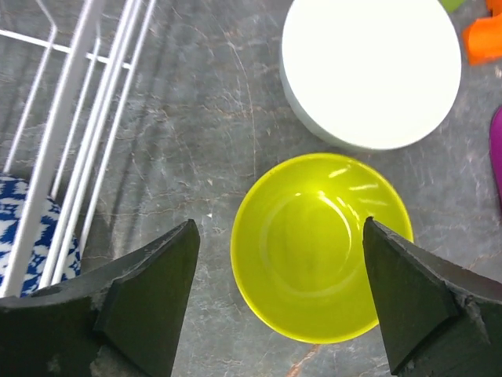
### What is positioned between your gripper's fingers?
A yellow-green bowl

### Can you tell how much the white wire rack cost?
No, I can't tell its price from what I see.

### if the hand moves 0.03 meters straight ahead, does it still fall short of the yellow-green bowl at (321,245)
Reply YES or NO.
YES

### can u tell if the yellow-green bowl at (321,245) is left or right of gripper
right

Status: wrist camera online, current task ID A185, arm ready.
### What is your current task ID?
A185

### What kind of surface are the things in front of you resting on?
They are on a dark grey surface with a veined, stone-like pattern.

